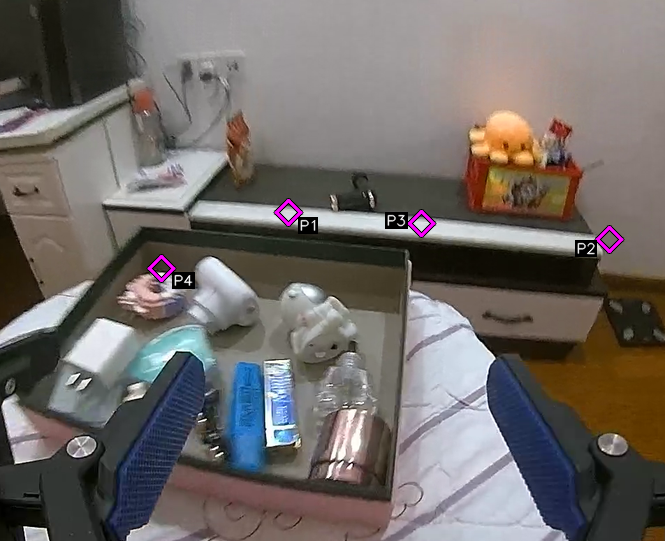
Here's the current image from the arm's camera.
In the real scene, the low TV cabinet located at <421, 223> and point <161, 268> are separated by 82.0 centimeters, point to point.
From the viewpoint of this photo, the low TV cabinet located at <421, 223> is 113.5 centimeters away.
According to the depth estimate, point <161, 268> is 44.4 centimeters from the camera.
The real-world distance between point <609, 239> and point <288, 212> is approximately 120.1 centimeters.
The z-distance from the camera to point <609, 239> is 140.2 centimeters.
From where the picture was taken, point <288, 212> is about 117.5 centimeters away.
